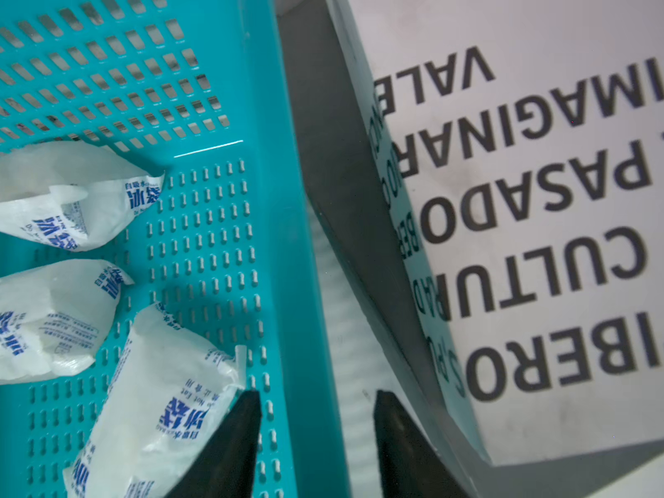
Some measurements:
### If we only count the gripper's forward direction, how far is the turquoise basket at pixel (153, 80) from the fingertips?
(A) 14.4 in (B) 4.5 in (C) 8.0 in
(B)

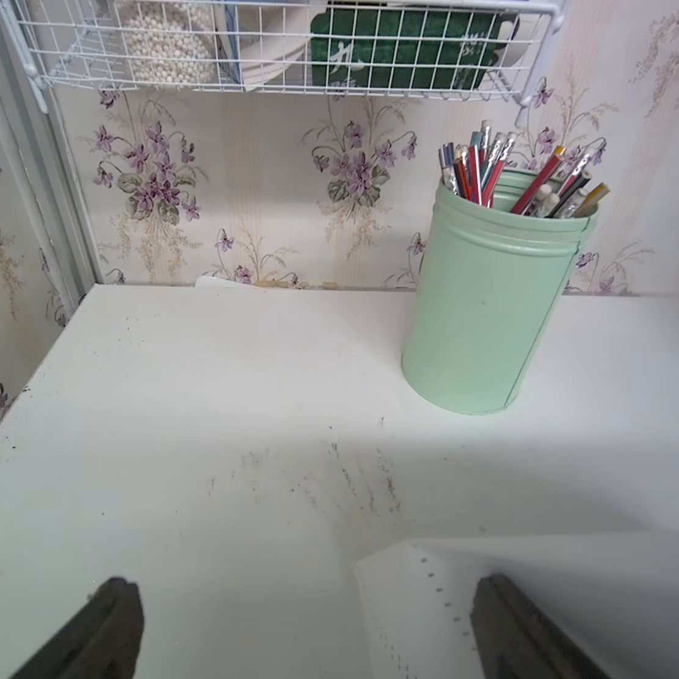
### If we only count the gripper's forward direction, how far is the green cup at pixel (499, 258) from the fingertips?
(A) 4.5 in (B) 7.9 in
(B)

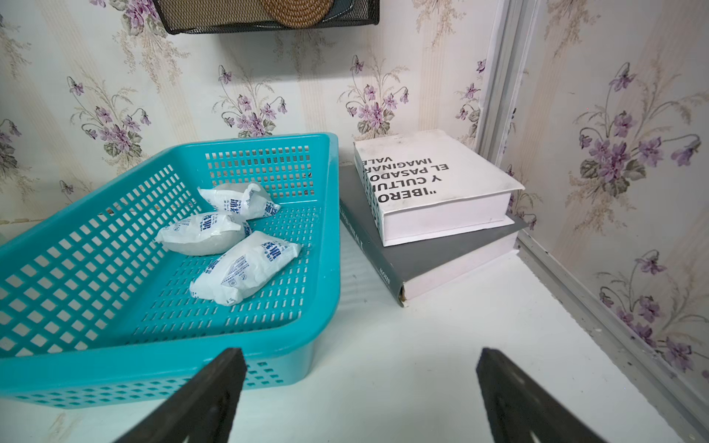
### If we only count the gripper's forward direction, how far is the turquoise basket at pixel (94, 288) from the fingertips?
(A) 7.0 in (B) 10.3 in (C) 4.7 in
(C)

